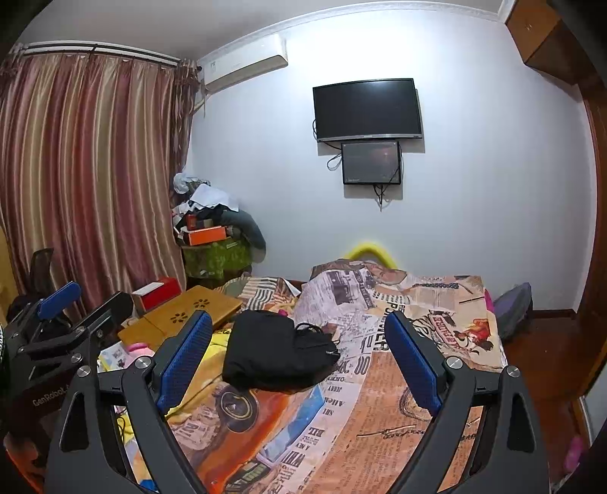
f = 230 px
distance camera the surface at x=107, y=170 48.1 in
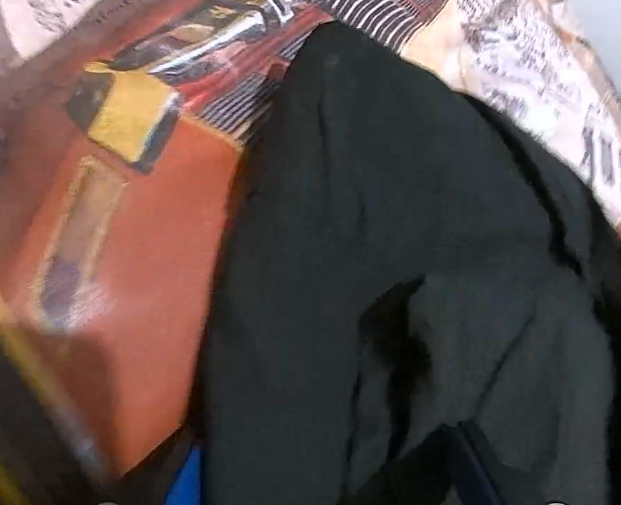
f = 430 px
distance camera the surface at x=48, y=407 3.3 in
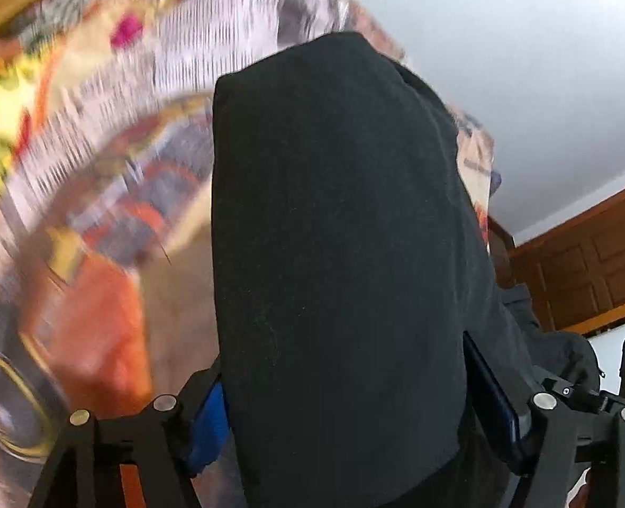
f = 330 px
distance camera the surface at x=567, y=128 49.5 in
